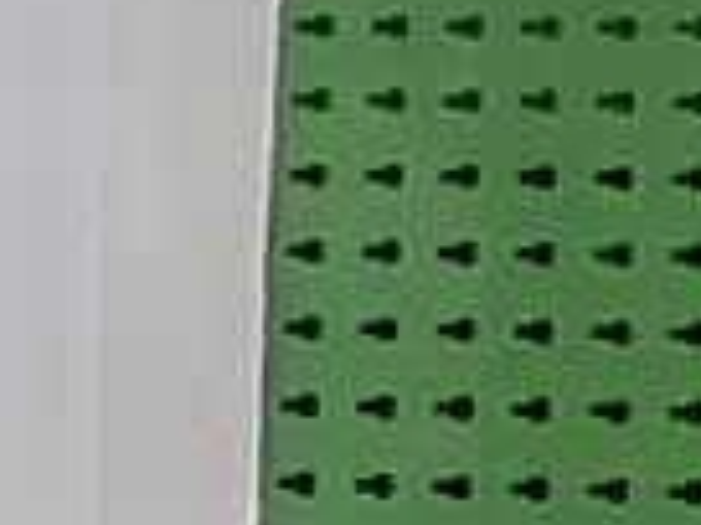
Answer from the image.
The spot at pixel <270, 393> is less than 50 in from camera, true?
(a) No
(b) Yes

(b) Yes

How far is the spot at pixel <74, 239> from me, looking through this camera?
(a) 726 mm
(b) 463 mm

(a) 726 mm

